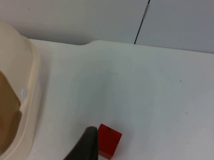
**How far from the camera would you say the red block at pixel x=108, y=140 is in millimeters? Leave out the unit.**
406

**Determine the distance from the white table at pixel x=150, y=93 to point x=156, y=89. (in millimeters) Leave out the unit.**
21

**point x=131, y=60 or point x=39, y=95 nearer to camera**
point x=39, y=95

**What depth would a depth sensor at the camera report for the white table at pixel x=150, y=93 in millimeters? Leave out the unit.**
524

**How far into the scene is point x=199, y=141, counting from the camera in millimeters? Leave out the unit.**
475

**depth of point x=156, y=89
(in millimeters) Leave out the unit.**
532

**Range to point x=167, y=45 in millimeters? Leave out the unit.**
591

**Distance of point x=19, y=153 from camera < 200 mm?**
No.

